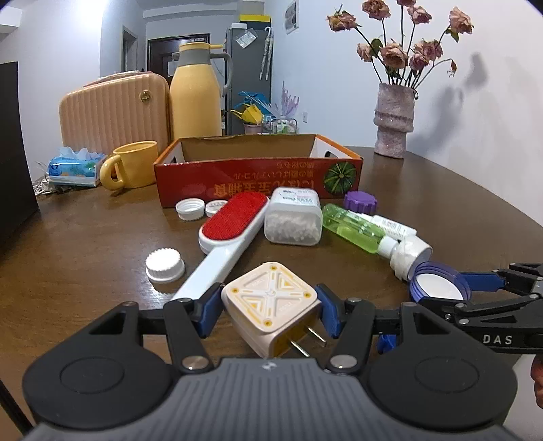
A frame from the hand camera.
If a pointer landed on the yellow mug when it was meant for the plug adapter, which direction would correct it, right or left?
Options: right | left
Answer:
right
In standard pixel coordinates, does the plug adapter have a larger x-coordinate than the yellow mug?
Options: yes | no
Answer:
yes
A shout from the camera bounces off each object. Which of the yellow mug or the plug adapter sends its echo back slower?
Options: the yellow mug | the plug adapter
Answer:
the yellow mug
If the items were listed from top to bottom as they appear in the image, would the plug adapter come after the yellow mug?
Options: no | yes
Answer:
yes
